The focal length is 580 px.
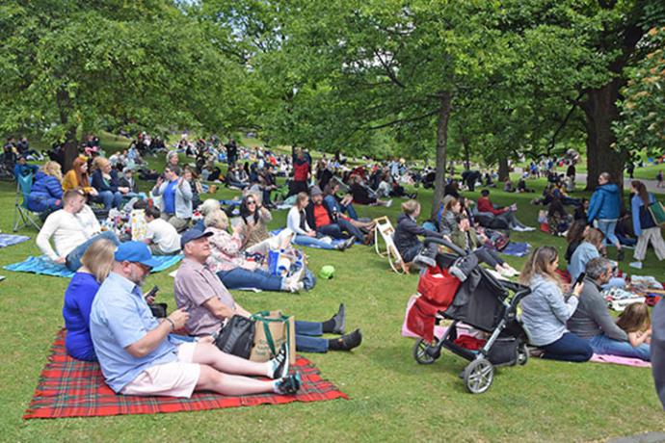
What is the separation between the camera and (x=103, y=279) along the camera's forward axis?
5.21 meters

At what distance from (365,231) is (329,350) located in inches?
286

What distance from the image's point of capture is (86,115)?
1733 cm

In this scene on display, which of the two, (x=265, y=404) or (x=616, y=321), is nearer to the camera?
(x=265, y=404)

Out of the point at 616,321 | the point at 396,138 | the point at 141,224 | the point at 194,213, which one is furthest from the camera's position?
the point at 396,138

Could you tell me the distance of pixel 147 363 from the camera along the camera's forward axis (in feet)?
15.4

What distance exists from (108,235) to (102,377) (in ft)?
13.0

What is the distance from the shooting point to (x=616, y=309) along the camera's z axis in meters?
9.17

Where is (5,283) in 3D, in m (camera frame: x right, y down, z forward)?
(-4.61, 0.87, 8.18)

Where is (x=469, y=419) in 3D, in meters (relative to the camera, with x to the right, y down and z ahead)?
(1.17, 1.68, 4.94)

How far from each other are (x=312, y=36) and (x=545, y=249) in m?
10.4

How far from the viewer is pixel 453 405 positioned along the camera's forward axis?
5.19 metres

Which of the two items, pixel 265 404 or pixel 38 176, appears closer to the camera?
pixel 265 404

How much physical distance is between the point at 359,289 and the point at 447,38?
7025mm

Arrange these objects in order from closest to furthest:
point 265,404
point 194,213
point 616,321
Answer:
point 265,404 < point 616,321 < point 194,213

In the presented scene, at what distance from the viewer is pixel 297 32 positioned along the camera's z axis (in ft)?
50.4

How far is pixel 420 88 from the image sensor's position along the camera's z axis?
45.8 ft

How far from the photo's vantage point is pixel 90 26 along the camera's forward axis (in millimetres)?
17219

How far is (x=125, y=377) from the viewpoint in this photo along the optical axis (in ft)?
15.3

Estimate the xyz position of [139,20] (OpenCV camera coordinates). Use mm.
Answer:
(-6889, -7164, 20719)

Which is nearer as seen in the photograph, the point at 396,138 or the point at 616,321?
the point at 616,321

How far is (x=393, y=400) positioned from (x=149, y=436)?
2.12 meters

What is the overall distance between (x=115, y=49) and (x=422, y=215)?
1082 cm
